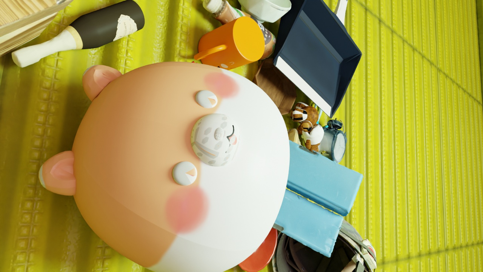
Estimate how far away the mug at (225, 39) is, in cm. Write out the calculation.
Edges: (195, 59), (260, 29)
Real size ≈ 12.7 cm
Apparent size = √((260 − 195)² + (59 − 29)²) = 72 px
Focal length ≈ 350 px
Depth = focal length × real size ÷ apparent size = 350 × 12.7 ÷ 72 = 61.7 cm
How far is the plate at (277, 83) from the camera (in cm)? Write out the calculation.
Edges: (259, 66), (293, 105)
Real size ≈ 11.2 cm
Apparent size = √((293 − 259)² + (105 − 66)²) = 52 px
Depth = focal length × real size ÷ apparent size = 350 × 11.2 ÷ 52 = 75.4 cm
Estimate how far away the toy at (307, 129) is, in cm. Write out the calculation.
Edges: (299, 101), (317, 151)
Real size ≈ 12.1 cm
Apparent size = √((317 − 299)² + (151 − 101)²) = 53 px
Depth = focal length × real size ÷ apparent size = 350 × 12.1 ÷ 53 = 79.9 cm
